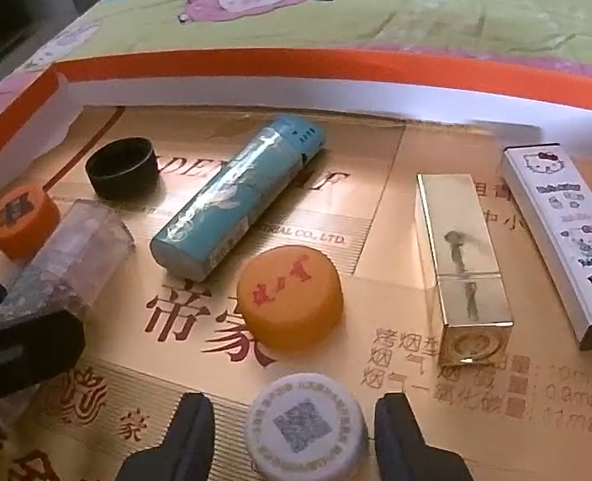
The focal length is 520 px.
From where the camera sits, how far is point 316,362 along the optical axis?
5.49 inches

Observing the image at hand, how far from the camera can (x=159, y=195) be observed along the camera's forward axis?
200 mm

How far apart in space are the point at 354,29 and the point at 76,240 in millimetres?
202

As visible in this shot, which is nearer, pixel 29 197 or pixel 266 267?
pixel 266 267

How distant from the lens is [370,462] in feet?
0.392

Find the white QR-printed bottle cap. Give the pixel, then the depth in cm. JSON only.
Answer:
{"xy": [305, 445], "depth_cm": 11.3}

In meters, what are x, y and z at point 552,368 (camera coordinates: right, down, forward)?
(0.070, 0.034, 0.126)

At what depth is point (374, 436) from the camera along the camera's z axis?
0.123m

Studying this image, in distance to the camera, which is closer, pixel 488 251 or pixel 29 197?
pixel 488 251

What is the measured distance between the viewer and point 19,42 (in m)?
2.348

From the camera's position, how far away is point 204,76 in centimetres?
22.8

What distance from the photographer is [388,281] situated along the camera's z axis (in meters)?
0.154

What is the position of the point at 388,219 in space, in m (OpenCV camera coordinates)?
(0.031, -0.007, 0.172)

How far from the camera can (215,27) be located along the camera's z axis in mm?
320

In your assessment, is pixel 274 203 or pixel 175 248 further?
pixel 274 203

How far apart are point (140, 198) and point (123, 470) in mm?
132

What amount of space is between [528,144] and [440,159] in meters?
0.039

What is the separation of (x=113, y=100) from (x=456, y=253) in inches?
7.90
